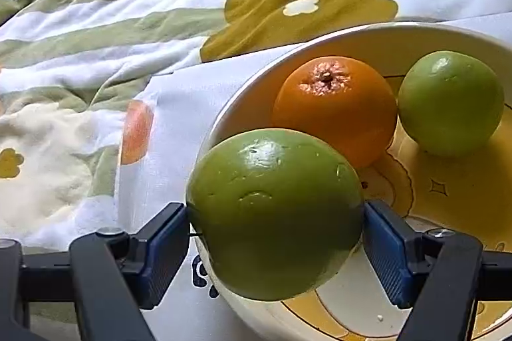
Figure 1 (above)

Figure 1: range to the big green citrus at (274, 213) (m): 0.125
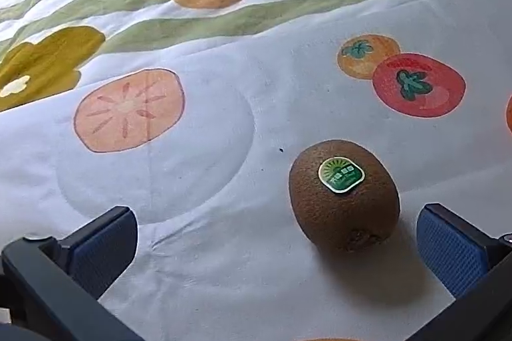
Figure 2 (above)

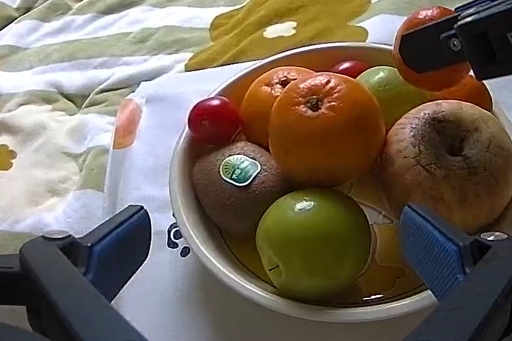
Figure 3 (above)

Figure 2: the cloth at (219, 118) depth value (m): 0.315
